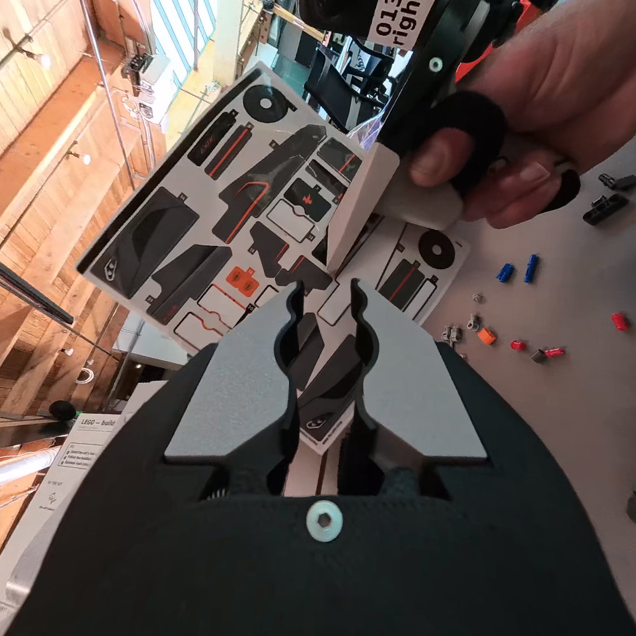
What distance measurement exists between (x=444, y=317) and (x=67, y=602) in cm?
33.9

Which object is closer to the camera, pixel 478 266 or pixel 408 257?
pixel 408 257

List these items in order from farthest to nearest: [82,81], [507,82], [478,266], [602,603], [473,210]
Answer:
[82,81], [478,266], [473,210], [507,82], [602,603]

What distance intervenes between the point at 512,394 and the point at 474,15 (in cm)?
23.5

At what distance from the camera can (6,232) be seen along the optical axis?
337.4cm

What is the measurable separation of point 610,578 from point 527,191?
17.4 centimetres

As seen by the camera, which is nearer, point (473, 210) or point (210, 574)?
point (210, 574)

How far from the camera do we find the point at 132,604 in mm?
42

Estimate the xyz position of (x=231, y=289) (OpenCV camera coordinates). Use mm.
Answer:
(-46, -16, 160)

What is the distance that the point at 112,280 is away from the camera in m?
0.156

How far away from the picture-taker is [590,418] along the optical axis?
0.179 metres

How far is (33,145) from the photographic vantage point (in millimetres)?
3160

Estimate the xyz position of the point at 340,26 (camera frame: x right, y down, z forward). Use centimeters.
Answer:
(1.4, -18.0, 18.1)

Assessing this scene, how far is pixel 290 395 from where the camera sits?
0.251 ft

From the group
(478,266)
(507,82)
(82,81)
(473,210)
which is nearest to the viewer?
(507,82)

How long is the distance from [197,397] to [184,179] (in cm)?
12.8

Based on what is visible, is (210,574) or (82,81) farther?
(82,81)

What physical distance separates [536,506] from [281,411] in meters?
0.054

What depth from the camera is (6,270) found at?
296.0cm

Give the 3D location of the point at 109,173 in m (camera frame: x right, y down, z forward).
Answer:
(-3.153, -2.194, 4.605)

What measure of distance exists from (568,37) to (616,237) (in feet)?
0.441

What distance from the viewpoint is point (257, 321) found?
0.343 ft

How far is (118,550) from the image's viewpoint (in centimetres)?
5.1
